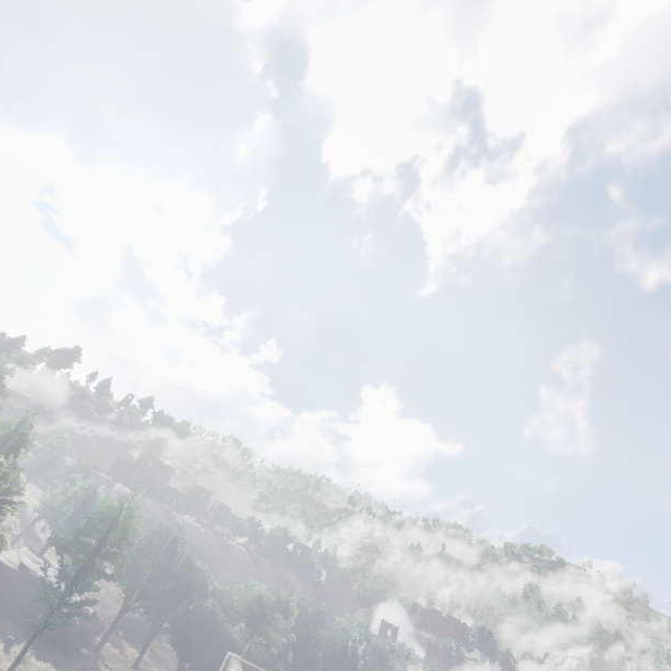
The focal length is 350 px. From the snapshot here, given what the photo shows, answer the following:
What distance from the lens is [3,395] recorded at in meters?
36.9

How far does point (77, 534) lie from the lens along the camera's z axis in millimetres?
24722

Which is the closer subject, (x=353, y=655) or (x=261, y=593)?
(x=261, y=593)

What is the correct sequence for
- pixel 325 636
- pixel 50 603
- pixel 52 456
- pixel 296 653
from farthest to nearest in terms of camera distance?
pixel 52 456 > pixel 325 636 > pixel 296 653 > pixel 50 603

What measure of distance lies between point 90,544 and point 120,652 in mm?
24881

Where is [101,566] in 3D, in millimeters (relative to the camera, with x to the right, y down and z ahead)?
(-17232, 17009, 25220)

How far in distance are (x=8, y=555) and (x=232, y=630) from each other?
21712 mm

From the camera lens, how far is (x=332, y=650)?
51.7m

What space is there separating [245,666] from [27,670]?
15.6 metres

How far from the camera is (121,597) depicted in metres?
55.6

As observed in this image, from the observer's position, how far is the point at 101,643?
1333 inches

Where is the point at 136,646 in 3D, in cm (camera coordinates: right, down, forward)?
(-2512, 3918, 4307)

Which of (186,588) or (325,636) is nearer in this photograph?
(186,588)

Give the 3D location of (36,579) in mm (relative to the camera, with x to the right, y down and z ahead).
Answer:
(-25060, 20453, 28672)

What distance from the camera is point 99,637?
1498 inches

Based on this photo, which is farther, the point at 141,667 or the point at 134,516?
the point at 141,667

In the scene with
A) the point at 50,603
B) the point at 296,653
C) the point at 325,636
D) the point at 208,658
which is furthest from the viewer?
the point at 325,636

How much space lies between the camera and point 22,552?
100ft

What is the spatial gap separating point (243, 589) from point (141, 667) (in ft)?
39.1

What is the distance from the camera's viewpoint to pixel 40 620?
22.5 metres

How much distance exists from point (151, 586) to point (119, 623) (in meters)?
14.7

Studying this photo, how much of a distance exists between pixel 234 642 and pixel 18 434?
94.2 feet

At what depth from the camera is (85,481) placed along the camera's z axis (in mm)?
45650
